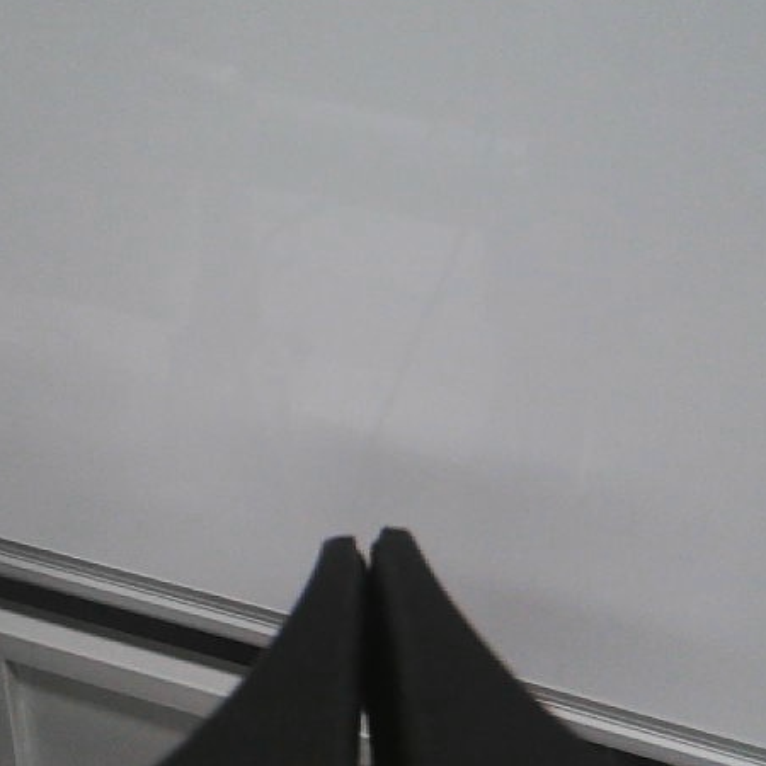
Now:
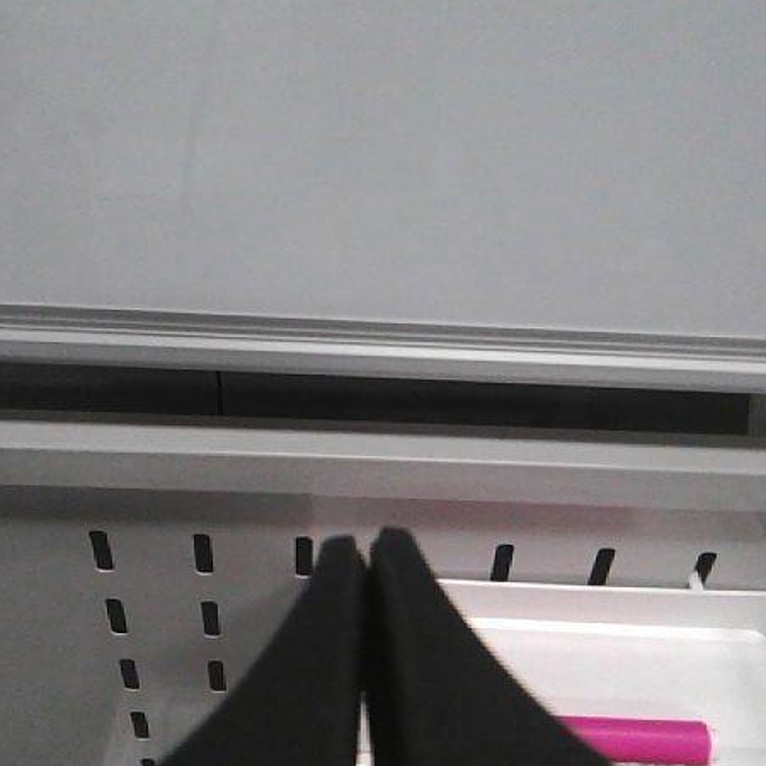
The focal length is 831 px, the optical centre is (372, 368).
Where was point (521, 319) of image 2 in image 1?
[604, 701]
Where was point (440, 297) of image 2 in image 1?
[542, 671]
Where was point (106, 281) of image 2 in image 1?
hidden
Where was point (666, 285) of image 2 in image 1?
[721, 704]
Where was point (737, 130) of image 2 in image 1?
out of view
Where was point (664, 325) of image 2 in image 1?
[719, 734]
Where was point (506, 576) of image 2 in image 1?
out of view
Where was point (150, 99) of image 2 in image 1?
[364, 510]
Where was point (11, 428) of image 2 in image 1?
[216, 682]
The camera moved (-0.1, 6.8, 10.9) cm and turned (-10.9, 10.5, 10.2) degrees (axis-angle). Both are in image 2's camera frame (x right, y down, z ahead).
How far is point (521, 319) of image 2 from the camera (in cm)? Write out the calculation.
Match in image 1: (604, 701)
Lens distortion: small
With the camera's turn undone = (604, 701) rotated by (10.9, -10.5, -10.2) degrees = (476, 492)
Shift in y = 492 - 319 = 173 px
Pixels from centre = 492 - 368 = 124 px
Depth = (focal length × move down - pixels from centre × move ahead) / shift = (831 × 6.8 - 124 × 10.9) / 173 = (5650.8 - 1351.6) / 173 = 4299.2 / 173 = 24.9 cm
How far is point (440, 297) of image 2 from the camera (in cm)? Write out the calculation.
Match in image 1: (542, 671)
Lens distortion: small
With the camera's turn undone = (542, 671) rotated by (10.9, -10.5, -10.2) degrees = (417, 478)
Shift in y = 478 - 297 = 181 px
Pixels from centre = 478 - 368 = 110 px
Depth = (focal length × move down - pixels from centre × move ahead) / shift = (831 × 6.8 - 110 × 10.9) / 181 = (5650.8 - 1199) / 181 = 4451.8 / 181 = 24.6 cm
